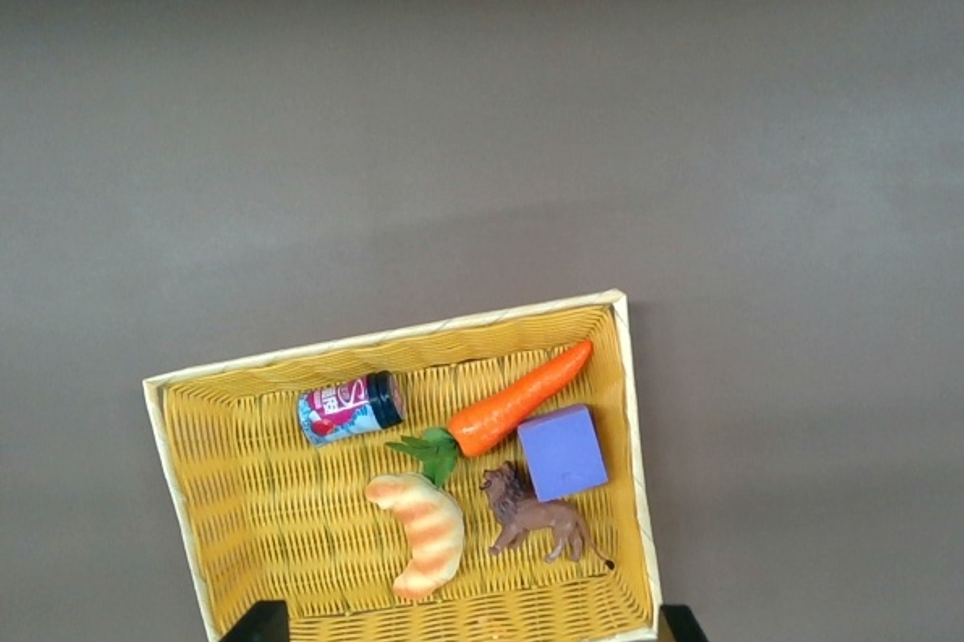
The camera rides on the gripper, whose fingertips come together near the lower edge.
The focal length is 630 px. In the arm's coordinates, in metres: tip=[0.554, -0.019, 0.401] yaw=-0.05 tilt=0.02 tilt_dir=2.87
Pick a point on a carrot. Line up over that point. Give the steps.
Carrot: at (479, 427)
Going straight down, the gripper lands at: (512, 413)
Gap right in the picture ~ -0.026 m
Gap up in the picture ~ -0.011 m
Picture right, in the arm's axes = (cos(yaw), sin(yaw)) = (cos(-0.05), sin(-0.05)) = (0.999, -0.050)
Picture up, in the arm's axes = (-sin(yaw), cos(yaw)) = (0.050, 0.999)
Move = gap right * picture right + gap up * picture up = -0.026 * (0.999, -0.050) + (-0.011) * (0.050, 0.999) = (-0.027, -0.010) m
Target = tip + move = (0.554, -0.019) + (-0.027, -0.010) = (0.527, -0.029) m
Length of the move = sqrt((-0.027)**2 + (-0.010)**2) = 0.029 m
Lined up before the move (within 0.02 m)? 0.029 >= 0.02, so no
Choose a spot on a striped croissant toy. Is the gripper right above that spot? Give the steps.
Striped croissant toy: at (429, 513)
Going straight down, the gripper lands at: (512, 413)
Gap right in the picture ~ -0.072 m
Gap up in the picture ~ -0.086 m
Picture right, in the arm's axes = (cos(yaw), sin(yaw)) = (cos(-0.05), sin(-0.05)) = (0.999, -0.050)
Picture up, in the arm's axes = (-sin(yaw), cos(yaw)) = (0.050, 0.999)
Move = gap right * picture right + gap up * picture up = -0.072 * (0.999, -0.050) + (-0.086) * (0.050, 0.999) = (-0.076, -0.082) m
Target = tip + move = (0.554, -0.019) + (-0.076, -0.082) = (0.478, -0.101) m
Length of the move = sqrt((-0.076)**2 + (-0.082)**2) = 0.112 m
Lined up (within 0.02 m)? 0.112 >= 0.02, so no
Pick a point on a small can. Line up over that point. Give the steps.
Small can: at (361, 405)
Going straight down, the gripper lands at: (512, 413)
Gap right in the picture ~ -0.122 m
Gap up in the picture ~ 0.010 m
Picture right, in the arm's axes = (cos(yaw), sin(yaw)) = (cos(-0.05), sin(-0.05)) = (0.999, -0.050)
Picture up, in the arm's axes = (-sin(yaw), cos(yaw)) = (0.050, 0.999)
Move = gap right * picture right + gap up * picture up = -0.122 * (0.999, -0.050) + 0.010 * (0.050, 0.999) = (-0.121, 0.016) m
Target = tip + move = (0.554, -0.019) + (-0.121, 0.016) = (0.433, -0.003) m
Length of the move = sqrt((-0.121)**2 + 0.016**2) = 0.122 m
Lined up before the move (within 0.02 m)? 0.122 >= 0.02, so no
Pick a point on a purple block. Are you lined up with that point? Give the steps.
Purple block: at (558, 440)
Going straight down, the gripper lands at: (512, 413)
Gap right in the picture ~ 0.038 m
Gap up in the picture ~ -0.019 m
Picture right, in the arm's axes = (cos(yaw), sin(yaw)) = (cos(-0.05), sin(-0.05)) = (0.999, -0.050)
Picture up, in the arm's axes = (-sin(yaw), cos(yaw)) = (0.050, 0.999)
Move = gap right * picture right + gap up * picture up = 0.038 * (0.999, -0.050) + (-0.019) * (0.050, 0.999) = (0.037, -0.021) m
Target = tip + move = (0.554, -0.019) + (0.037, -0.021) = (0.591, -0.040) m
Length of the move = sqrt(0.037**2 + (-0.021)**2) = 0.043 m
Lined up (within 0.02 m)? 0.043 >= 0.02, so no
